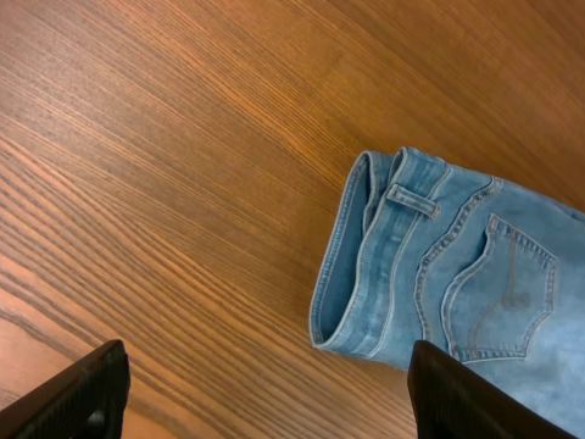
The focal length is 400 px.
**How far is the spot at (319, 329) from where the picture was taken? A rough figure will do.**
12 in from the camera.

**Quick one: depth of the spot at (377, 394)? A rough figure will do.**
Somewhere near 15 in.

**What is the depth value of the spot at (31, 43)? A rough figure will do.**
Roughly 11 in from the viewpoint.

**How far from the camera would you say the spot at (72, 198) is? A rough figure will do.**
The spot at (72, 198) sits about 11 in away.

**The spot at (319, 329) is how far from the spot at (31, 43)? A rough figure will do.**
Approximately 12 in.

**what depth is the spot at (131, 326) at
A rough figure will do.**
12 in.

